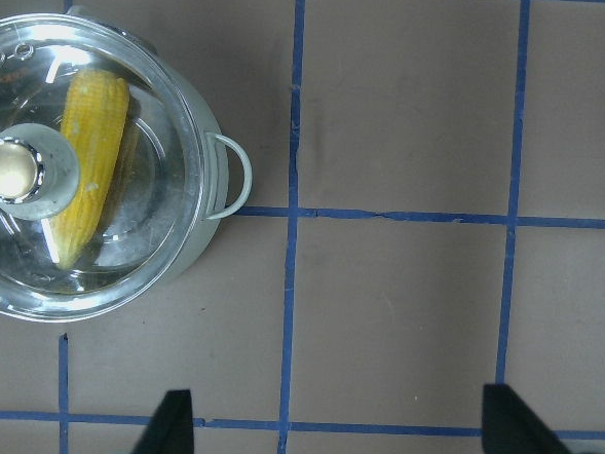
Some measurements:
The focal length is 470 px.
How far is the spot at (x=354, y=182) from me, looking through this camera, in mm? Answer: 508 mm
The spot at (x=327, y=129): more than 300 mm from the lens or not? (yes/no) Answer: yes
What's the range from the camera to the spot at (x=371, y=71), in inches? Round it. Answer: 20 in
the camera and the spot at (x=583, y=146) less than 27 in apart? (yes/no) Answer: yes
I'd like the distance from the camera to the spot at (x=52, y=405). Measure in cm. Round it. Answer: 53 cm
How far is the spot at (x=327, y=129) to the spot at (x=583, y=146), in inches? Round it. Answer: 11 in
